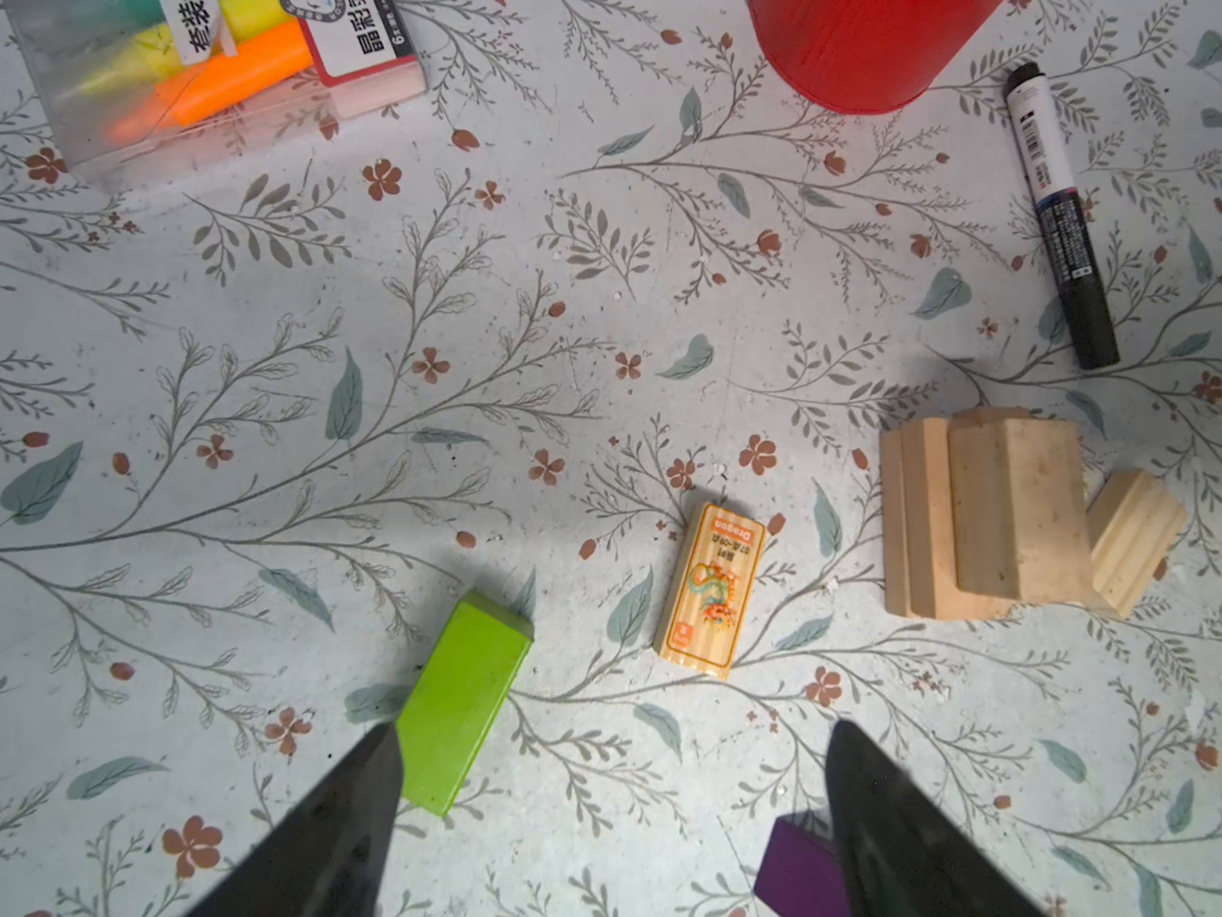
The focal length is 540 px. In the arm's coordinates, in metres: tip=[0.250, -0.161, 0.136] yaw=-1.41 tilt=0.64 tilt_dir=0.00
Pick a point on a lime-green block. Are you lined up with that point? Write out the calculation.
Lime-green block: pixel (445, 723)
Where the gripper would land if lowered straight down: (568, 635)
Offset right in the picture ≈ -0.043 m
Offset up in the picture ≈ -0.022 m
Picture right, in the arm's axes = (cos(yaw), sin(yaw)) = (cos(-1.41), sin(-1.41)) = (0.160, -0.987)
Picture up, in the arm's axes = (-sin(yaw), cos(yaw)) = (0.987, 0.160)
Move = offset right × picture right + offset up × picture up = -0.043 × (0.160, -0.987) + (-0.022) × (0.987, 0.160) = (-0.029, 0.039) m
Goal = tip + move = (0.250, -0.161) + (-0.029, 0.039) = (0.221, -0.122) m
Length of the move = √((-0.029)² + 0.039²) = 0.049 m
Lined up (within 0.02 m)? 0.049 ≥ 0.02, so no
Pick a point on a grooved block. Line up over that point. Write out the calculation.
Grooved block: pixel (1017, 462)
Where the gripper would land if lowered straight down: (568, 635)
Offset right in the picture ≈ 0.154 m
Offset up in the picture ≈ 0.060 m
Picture right, in the arm's axes = (cos(yaw), sin(yaw)) = (cos(-1.41), sin(-1.41)) = (0.160, -0.987)
Picture up, in the arm's axes = (-sin(yaw), cos(yaw)) = (0.987, 0.160)
Move = offset right × picture right + offset up × picture up = 0.154 × (0.160, -0.987) + 0.060 × (0.987, 0.160) = (0.084, -0.142) m
Goal = tip + move = (0.250, -0.161) + (0.084, -0.142) = (0.334, -0.303) m
Length of the move = √(0.084² + (-0.142)²) = 0.165 m
Already lined up (within 0.02 m)? 0.165 ≥ 0.02, so no
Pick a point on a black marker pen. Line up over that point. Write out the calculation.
Black marker pen: pixel (1028, 94)
Where the gripper would land if lowered straight down: (568, 635)
Offset right in the picture ≈ 0.223 m
Offset up in the picture ≈ 0.238 m
Picture right, in the arm's axes = (cos(yaw), sin(yaw)) = (cos(-1.41), sin(-1.41)) = (0.160, -0.987)
Picture up, in the arm's axes = (-sin(yaw), cos(yaw)) = (0.987, 0.160)
Move = offset right × picture right + offset up × picture up = 0.223 × (0.160, -0.987) + 0.238 × (0.987, 0.160) = (0.271, -0.182) m
Goal = tip + move = (0.250, -0.161) + (0.271, -0.182) = (0.521, -0.343) m
Length of the move = √(0.271² + (-0.182)²) = 0.326 m
Already lined up (within 0.02 m)? 0.326 ≥ 0.02, so no
